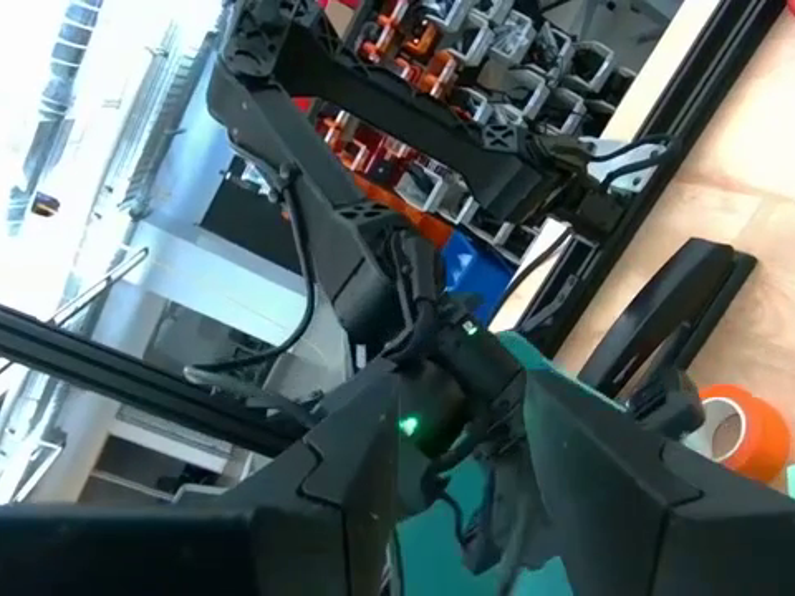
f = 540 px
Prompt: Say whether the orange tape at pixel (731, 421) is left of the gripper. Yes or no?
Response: No.

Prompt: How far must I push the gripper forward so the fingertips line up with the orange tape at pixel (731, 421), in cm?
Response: 19.6 centimeters.

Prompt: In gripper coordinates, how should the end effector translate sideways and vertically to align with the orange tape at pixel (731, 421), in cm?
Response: Right: 19.3 centimeters and down: 13.5 centimeters.

